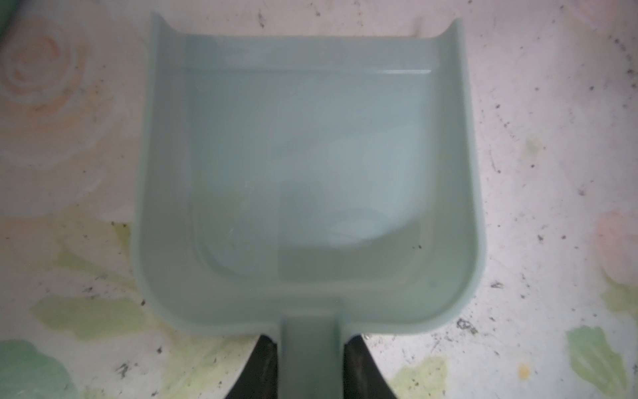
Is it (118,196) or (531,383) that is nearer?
(118,196)

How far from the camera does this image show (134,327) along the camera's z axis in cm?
10.2

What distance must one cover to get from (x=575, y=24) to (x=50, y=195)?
27.3cm

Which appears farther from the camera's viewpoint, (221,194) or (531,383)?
(531,383)

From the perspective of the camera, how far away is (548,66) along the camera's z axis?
0.398 ft

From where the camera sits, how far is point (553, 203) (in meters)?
0.123

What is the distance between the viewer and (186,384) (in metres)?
0.105

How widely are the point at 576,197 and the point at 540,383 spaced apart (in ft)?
0.324

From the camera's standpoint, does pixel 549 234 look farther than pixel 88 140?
Yes

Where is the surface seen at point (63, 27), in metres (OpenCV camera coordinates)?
(-0.108, -0.067, 0.097)

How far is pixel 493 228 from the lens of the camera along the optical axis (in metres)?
0.119

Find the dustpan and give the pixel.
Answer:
(311,155)

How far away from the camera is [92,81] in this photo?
98 millimetres

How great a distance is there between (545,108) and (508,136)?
0.027 metres

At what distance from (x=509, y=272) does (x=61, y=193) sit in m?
0.221

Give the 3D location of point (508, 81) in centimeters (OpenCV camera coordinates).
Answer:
(10.5, -5.5, 11.9)

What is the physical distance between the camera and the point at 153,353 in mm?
103

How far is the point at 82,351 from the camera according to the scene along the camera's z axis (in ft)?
0.327
